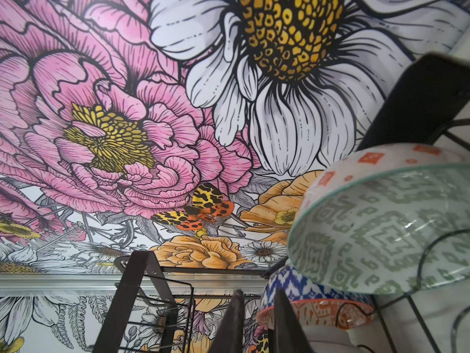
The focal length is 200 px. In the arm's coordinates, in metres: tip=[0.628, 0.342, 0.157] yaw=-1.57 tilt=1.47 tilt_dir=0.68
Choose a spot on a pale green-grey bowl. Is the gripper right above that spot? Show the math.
Pale green-grey bowl: at (409, 229)
Where the gripper would land: (467, 297)
Offset right in the image: about -0.022 m
Offset up in the image: about 0.041 m
Image right, in the arm's axes = (cos(yaw), sin(yaw)) = (cos(-1.57), sin(-1.57)) = (0.001, -1.000)
Image up, in the arm's axes = (-sin(yaw), cos(yaw)) = (1.000, 0.001)
Move = offset right * image right + offset up * image up = -0.022 * (0.001, -1.000) + 0.041 * (1.000, 0.001) = (0.041, 0.022) m
Goal = tip + move = (0.628, 0.342) + (0.041, 0.022) = (0.669, 0.364) m
Length of the move = sqrt(0.041^2 + 0.022^2) = 0.047 m
Lined up (within 0.02 m)? 0.047 >= 0.02, so no
